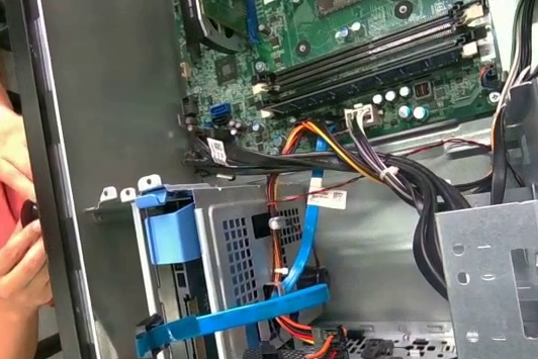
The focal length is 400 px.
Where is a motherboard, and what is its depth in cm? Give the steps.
Pixel: (285, 46)
Edge pixels: (181, 59), (498, 59)
Size in the image = 498 - 181 = 317 px
Real size: about 25.7 cm
Depth = focal length * real size / size in the image = 400 * 25.7 / 317 = 32.4 cm
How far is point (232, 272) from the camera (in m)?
0.232
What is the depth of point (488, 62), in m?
0.248
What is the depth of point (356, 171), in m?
0.249
